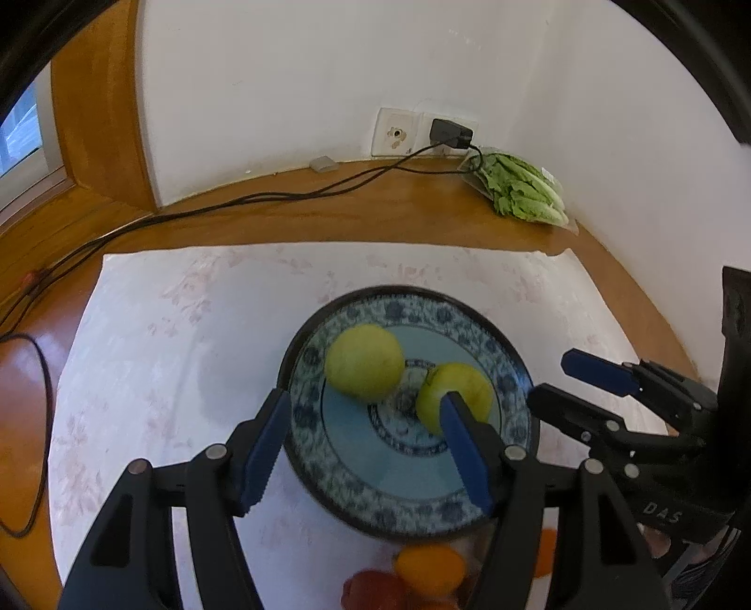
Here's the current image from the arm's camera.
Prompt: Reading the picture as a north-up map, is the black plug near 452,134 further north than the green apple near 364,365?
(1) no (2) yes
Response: 2

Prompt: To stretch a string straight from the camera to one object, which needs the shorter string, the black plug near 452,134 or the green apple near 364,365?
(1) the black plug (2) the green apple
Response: 2

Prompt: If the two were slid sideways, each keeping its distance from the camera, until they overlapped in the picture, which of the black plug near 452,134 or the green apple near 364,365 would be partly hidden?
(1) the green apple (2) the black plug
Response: 2

